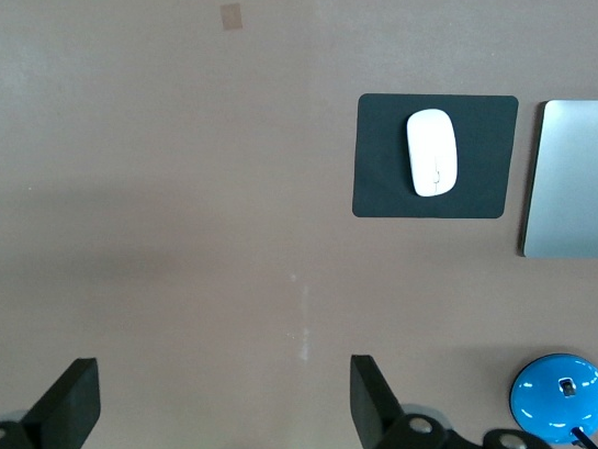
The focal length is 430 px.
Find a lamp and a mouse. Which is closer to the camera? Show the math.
Lamp: at (556, 395), depth ≈ 60.0 cm
Mouse: at (430, 150), depth ≈ 53.3 cm
Compare the depths: 53.3 < 60.0
Closer to the camera: mouse
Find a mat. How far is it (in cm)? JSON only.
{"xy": [487, 171], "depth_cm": 55.8}
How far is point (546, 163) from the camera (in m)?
0.552
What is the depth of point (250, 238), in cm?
57.5
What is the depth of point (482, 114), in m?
0.542
